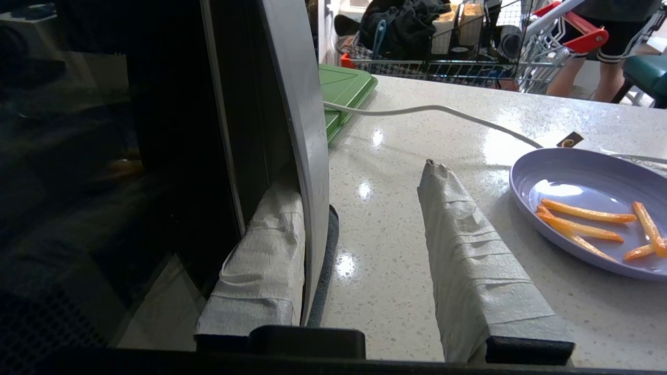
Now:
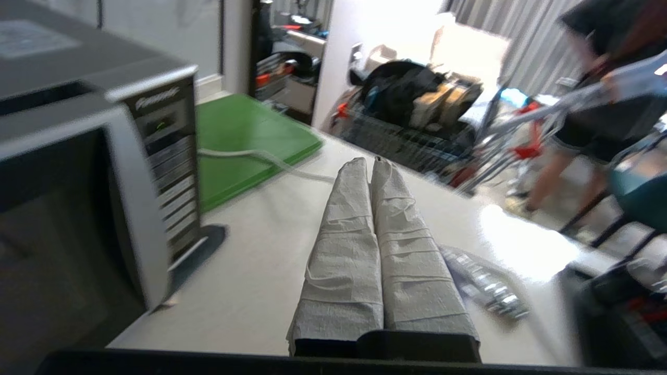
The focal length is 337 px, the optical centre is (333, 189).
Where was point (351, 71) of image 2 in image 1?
[336, 20]
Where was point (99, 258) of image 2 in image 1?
hidden
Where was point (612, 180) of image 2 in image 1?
[636, 69]
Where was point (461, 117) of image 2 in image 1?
[495, 27]
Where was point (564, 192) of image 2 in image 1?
hidden
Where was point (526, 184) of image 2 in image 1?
hidden
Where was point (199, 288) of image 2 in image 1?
[348, 304]
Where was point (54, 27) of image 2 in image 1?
out of view
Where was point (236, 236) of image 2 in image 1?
[347, 212]
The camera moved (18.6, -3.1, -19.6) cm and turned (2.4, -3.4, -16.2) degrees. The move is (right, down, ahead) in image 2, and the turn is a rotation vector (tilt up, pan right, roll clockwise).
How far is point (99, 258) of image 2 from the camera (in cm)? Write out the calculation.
Match in image 1: hidden, so can't triangulate
Estimated depth ≈ 29.9 cm
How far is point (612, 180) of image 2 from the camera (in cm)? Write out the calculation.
Match in image 1: (636, 69)
Lens distortion: too large to triangulate
Estimated depth ≈ 170.7 cm
